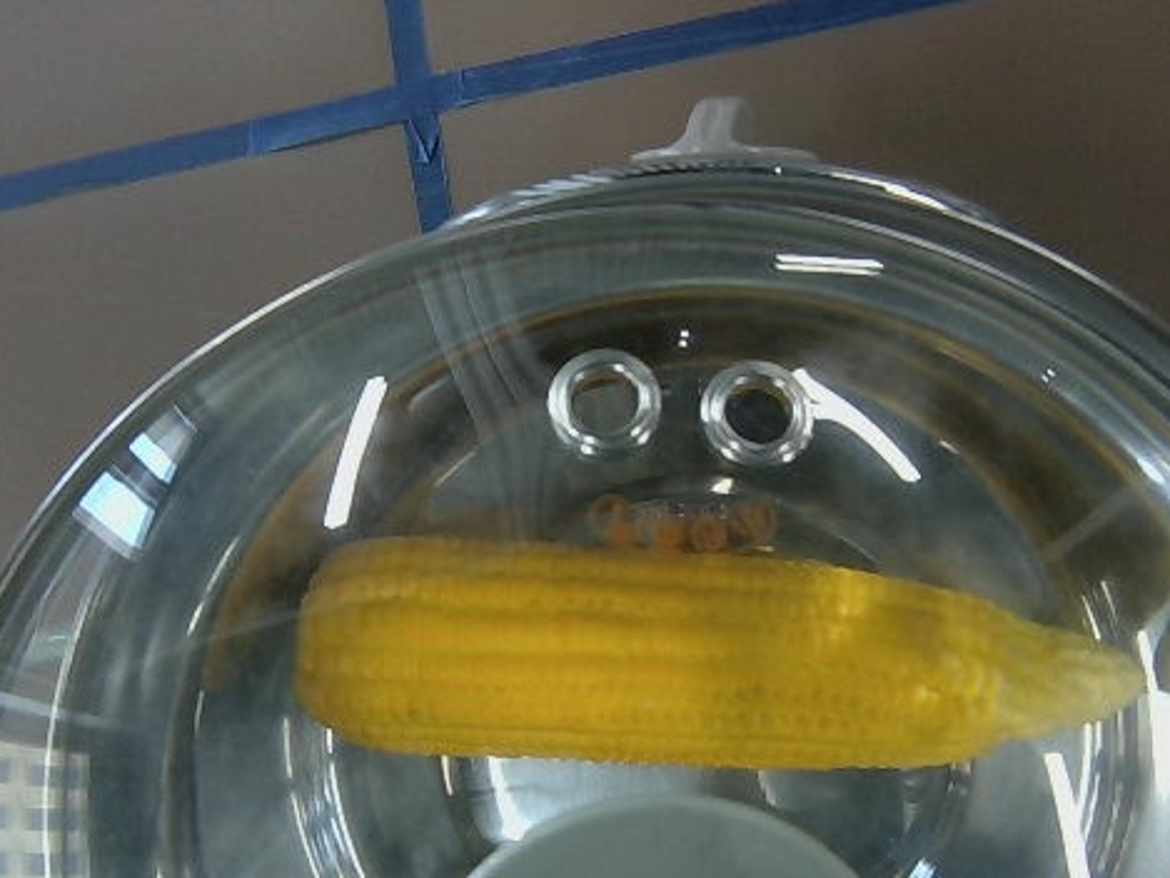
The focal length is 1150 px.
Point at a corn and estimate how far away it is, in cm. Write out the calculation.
Position in the image: (440, 644)
Opposite edges: (299, 640), (1141, 676)
Span in the image = sqrt((1141 - 299)**2 + (676 - 640)**2) = 843 px
Actual span ~ 17.3 cm
Depth = focal length * actual span / span in the image = 1150 * 17.3 / 843 = 23.6 cm
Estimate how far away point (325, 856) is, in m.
0.257
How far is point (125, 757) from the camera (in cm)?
21.2
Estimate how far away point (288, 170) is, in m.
0.330
